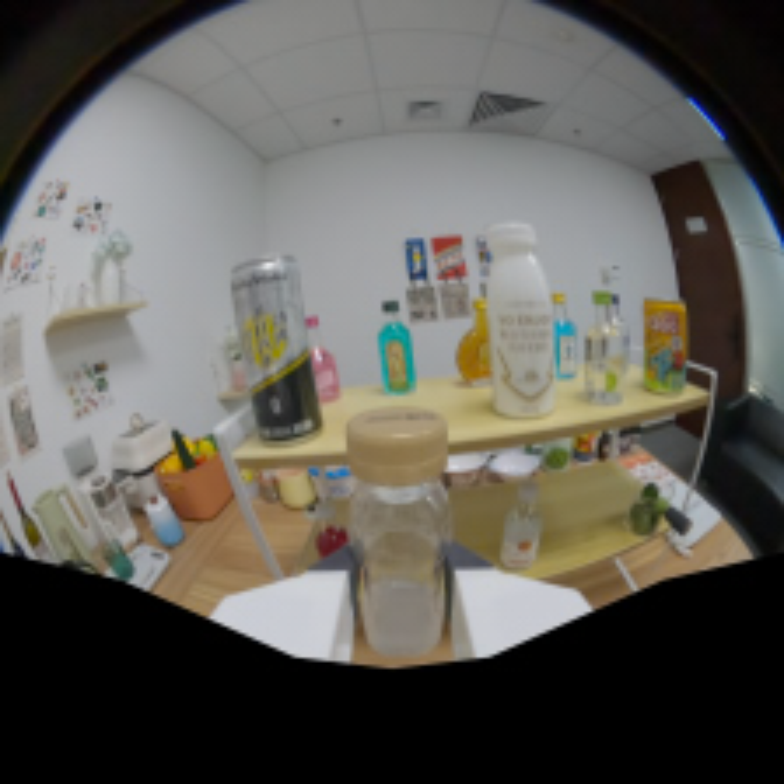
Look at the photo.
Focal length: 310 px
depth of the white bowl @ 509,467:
67.7 cm
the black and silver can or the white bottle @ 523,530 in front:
the black and silver can
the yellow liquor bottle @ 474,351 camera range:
31.3 cm
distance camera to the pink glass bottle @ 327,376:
32.9 cm
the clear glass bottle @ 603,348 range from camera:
20.3 cm
